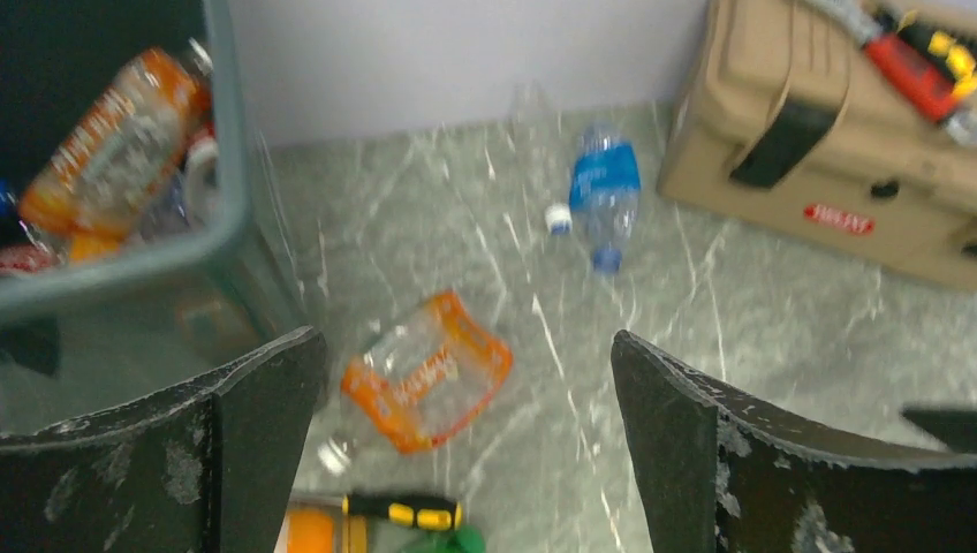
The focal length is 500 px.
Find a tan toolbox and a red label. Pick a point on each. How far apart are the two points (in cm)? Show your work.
Tan toolbox: at (805, 152), depth ≈ 48.6 cm
Red label: at (823, 213), depth ≈ 57.7 cm
Difference in the image plane ≈ 9.2 cm
Depth difference = 57.7 - 48.6 = 9.1 cm
Distance = √(difference in the image plane² + depth difference²) = √(9.2² + 9.1²) = 12.9 cm
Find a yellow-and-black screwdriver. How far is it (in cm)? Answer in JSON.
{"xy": [425, 512], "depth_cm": 42.8}
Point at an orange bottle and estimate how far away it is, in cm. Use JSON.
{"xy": [110, 167], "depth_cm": 37.0}
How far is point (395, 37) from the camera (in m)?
0.555
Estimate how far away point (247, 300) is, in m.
0.231
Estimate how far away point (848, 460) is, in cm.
5.2
